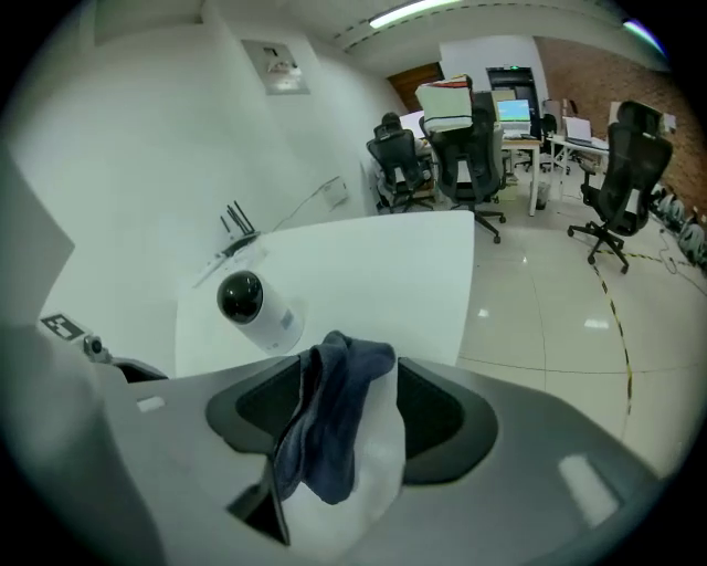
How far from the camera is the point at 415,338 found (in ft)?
0.520

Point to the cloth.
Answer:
[330,426]

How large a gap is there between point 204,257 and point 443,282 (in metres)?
1.180

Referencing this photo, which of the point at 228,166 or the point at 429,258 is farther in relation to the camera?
the point at 228,166

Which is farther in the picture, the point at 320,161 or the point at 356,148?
the point at 356,148

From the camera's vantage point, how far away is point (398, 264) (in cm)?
25.3

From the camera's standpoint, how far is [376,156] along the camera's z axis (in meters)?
1.569

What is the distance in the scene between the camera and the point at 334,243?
0.395 metres

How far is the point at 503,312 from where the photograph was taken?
0.754m

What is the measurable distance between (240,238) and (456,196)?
1465 mm

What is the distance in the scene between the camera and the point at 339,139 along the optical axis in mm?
1316

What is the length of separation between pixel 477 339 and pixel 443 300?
2.768ft

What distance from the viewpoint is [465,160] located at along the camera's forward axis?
2.905 feet

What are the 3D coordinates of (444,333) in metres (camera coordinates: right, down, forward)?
(0.094, 0.056, 0.150)

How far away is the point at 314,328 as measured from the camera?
8.63 inches

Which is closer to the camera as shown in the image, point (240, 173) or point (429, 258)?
point (429, 258)

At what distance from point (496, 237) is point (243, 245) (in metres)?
1.803

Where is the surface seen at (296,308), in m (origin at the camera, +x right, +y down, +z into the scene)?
(-0.089, 0.053, 0.266)
